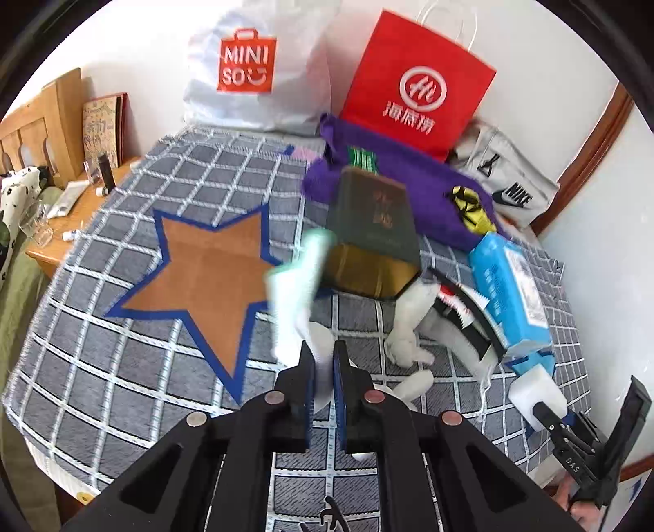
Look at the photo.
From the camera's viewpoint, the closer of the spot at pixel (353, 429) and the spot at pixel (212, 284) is the spot at pixel (353, 429).
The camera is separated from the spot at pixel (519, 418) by 210 millimeters.
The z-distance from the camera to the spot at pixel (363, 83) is 321 millimeters.
